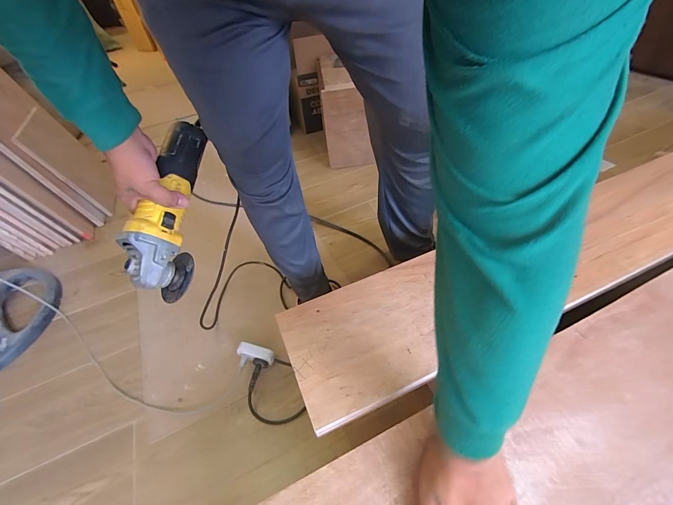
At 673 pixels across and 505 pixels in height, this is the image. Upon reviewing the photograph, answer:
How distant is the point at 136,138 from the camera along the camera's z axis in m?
0.446

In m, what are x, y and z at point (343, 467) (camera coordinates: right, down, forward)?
(0.009, 0.267, 0.394)

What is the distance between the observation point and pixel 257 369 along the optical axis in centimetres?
70.3

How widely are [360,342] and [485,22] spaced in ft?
1.450

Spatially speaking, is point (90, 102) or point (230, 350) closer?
point (90, 102)

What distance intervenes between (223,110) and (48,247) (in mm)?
998

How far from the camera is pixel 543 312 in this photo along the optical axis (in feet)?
0.705

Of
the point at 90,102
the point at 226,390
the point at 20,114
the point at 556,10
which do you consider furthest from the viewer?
the point at 20,114

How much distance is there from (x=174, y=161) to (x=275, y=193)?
16.9 centimetres

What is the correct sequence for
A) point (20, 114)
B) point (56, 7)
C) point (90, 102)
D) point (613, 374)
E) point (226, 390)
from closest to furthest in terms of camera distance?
point (56, 7) < point (90, 102) < point (613, 374) < point (226, 390) < point (20, 114)

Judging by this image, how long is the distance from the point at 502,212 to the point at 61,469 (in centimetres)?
92.6

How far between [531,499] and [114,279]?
43.90 inches

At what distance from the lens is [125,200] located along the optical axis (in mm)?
470

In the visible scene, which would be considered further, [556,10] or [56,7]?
[56,7]

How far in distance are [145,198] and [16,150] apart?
0.838 m

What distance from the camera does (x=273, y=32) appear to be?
0.459 m

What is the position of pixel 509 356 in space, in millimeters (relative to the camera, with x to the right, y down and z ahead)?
(132, 79, 243)

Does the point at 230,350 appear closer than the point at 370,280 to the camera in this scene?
No

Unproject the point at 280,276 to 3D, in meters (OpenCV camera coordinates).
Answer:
(-0.160, 0.069, 0.906)

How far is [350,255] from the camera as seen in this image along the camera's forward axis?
942 mm

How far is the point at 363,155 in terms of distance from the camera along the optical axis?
1.222 m

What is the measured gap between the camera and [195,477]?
60.4 cm

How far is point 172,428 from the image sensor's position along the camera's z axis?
26.28 inches
